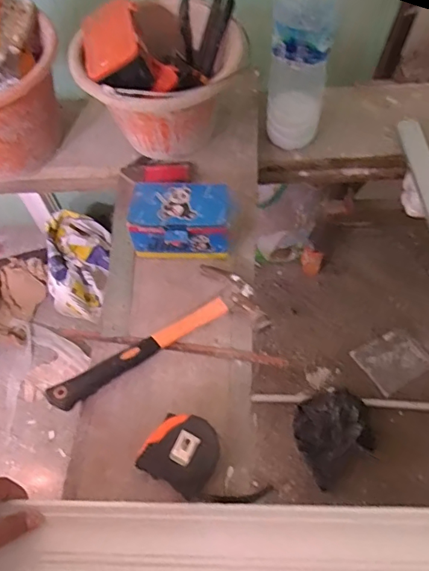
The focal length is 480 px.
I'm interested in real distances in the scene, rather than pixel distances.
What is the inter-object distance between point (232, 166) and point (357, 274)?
0.947m

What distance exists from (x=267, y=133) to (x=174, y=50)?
21.1cm

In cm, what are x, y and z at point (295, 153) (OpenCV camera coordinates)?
(14.1, -22.8, 83.2)

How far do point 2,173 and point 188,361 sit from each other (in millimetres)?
472

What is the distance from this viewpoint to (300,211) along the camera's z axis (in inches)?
59.05

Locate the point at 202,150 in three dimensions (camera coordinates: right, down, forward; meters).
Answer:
(-0.020, -0.228, 0.805)

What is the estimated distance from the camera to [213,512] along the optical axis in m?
0.507

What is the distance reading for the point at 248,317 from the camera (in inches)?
25.36

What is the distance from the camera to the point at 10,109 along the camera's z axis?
701 millimetres

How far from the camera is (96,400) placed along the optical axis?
1.951 ft

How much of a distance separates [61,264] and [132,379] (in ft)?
2.962

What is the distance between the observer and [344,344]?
4.908ft

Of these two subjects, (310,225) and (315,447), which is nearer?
(315,447)

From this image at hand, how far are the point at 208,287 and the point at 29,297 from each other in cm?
110.6

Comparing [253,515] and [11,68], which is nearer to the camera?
[253,515]

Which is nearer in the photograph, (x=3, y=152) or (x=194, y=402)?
(x=194, y=402)

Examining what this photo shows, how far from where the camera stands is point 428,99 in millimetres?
894

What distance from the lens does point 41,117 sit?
77.2 cm

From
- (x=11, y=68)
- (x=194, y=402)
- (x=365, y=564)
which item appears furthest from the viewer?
(x=11, y=68)

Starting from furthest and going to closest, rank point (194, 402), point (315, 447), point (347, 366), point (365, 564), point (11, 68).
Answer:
point (347, 366) > point (315, 447) > point (11, 68) > point (194, 402) > point (365, 564)

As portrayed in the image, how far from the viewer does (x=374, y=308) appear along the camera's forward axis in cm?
154.3

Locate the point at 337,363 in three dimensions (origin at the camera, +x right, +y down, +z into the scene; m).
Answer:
(0.376, 0.238, 1.469)

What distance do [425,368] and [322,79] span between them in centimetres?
97.3
